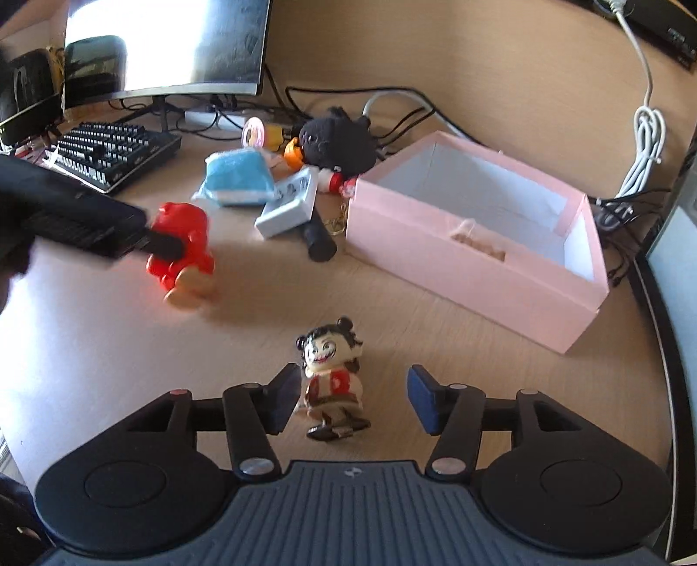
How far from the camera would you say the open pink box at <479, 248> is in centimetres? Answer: 19.8 cm
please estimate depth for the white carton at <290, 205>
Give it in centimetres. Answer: 25.3 cm
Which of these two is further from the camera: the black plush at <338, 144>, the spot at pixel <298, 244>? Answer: the black plush at <338, 144>
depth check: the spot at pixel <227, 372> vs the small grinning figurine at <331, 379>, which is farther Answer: the spot at pixel <227, 372>
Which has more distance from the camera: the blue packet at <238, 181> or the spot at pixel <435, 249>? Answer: the blue packet at <238, 181>
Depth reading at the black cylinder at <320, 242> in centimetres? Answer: 24.5 cm
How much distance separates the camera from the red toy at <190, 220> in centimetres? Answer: 19.6 cm
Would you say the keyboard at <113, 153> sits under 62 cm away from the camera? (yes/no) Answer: yes
